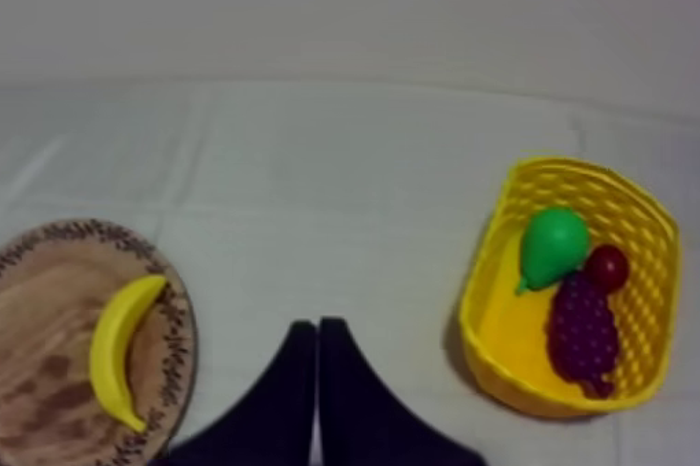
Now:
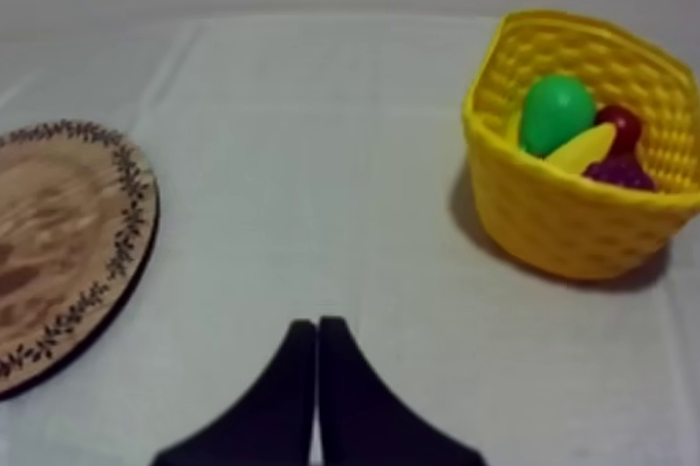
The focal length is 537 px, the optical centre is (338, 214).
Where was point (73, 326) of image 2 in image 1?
[140, 448]
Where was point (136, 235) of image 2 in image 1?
[181, 364]
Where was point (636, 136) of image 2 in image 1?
[621, 276]
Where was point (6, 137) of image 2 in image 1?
[39, 233]
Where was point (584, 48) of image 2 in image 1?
[582, 185]
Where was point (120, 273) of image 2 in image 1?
[172, 401]
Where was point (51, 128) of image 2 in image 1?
[82, 228]
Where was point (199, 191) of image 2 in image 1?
[230, 314]
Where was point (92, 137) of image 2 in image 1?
[124, 246]
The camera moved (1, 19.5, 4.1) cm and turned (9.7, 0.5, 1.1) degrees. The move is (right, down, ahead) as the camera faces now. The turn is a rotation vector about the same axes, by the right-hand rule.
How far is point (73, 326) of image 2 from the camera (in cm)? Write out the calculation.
Match in image 1: (140, 448)
Lens distortion: too large to triangulate
Depth by eye ≈ 32.6 cm
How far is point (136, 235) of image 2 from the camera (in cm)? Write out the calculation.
Match in image 1: (181, 364)
Lens distortion: too large to triangulate
Depth by eye ≈ 37.9 cm
